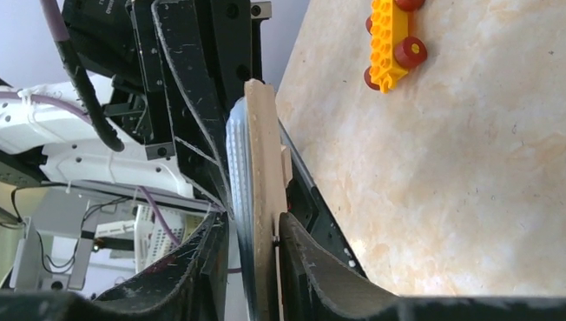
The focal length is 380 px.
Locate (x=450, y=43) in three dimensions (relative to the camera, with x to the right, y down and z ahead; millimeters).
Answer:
(141, -98, 324)

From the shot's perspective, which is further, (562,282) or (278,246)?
(562,282)

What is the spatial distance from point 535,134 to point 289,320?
215mm

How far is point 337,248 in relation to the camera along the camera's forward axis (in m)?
0.420

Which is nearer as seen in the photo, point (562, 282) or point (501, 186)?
point (562, 282)

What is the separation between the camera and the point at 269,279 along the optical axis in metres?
0.122

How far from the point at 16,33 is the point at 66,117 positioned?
0.430 meters

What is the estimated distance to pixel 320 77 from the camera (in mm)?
567

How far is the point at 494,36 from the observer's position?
283 millimetres

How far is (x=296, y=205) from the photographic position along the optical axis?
1.695 ft

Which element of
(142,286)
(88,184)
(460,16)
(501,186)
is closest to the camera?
(142,286)

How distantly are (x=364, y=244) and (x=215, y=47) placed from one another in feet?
0.843

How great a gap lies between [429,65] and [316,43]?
0.297m

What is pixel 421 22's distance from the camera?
1.205 feet

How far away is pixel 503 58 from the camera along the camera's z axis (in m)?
0.271

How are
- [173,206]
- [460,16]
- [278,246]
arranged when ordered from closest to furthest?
1. [278,246]
2. [460,16]
3. [173,206]

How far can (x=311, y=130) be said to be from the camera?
557 mm

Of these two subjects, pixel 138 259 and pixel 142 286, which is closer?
pixel 142 286

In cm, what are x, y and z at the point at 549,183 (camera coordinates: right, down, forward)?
(15.3, 1.4, 22.4)

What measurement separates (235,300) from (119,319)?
70.3cm

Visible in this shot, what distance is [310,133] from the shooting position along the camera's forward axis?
1.836 feet

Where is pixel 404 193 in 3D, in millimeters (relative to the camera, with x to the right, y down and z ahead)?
(107, 29, 337)

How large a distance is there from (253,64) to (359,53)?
11.10 inches
